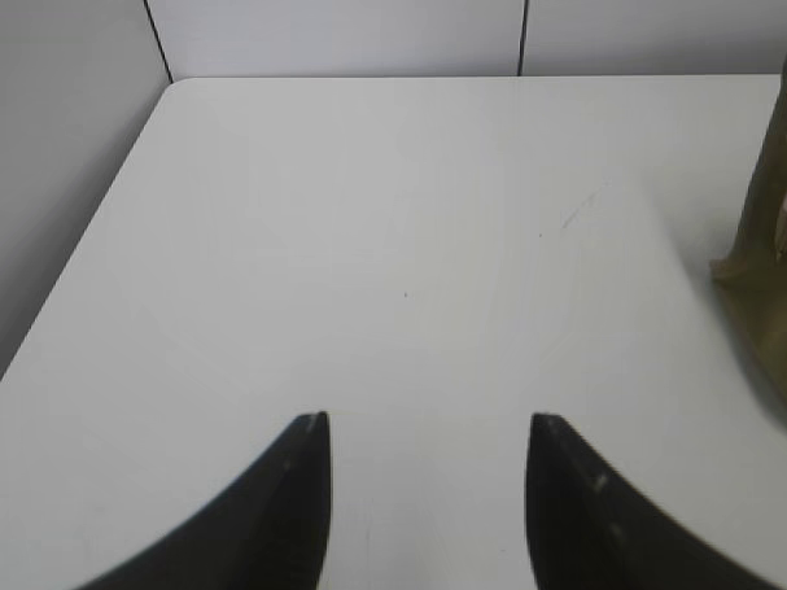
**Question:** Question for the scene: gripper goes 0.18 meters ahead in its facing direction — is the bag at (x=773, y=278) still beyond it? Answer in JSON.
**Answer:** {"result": true}

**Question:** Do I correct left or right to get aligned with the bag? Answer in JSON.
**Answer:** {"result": "right"}

